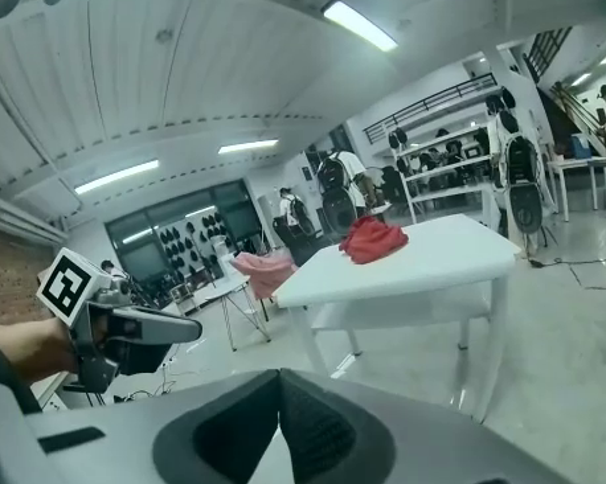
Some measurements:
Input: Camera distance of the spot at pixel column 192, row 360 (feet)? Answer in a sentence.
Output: The picture puts the spot at pixel column 192, row 360 at a depth of 5.8 feet.
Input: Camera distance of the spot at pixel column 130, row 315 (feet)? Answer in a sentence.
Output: In camera coordinates, the spot at pixel column 130, row 315 has a depth of 0.5 feet.
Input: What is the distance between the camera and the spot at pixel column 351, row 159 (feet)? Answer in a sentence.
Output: Seen from the camera, the spot at pixel column 351, row 159 lies at a depth of 7.0 feet.
